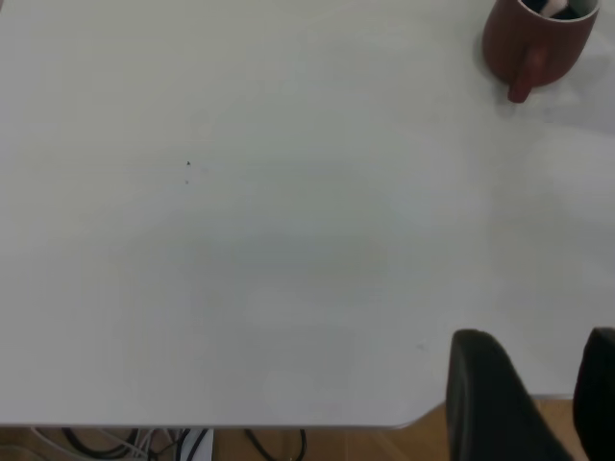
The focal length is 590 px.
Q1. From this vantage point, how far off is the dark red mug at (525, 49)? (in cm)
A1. 53.6 cm.

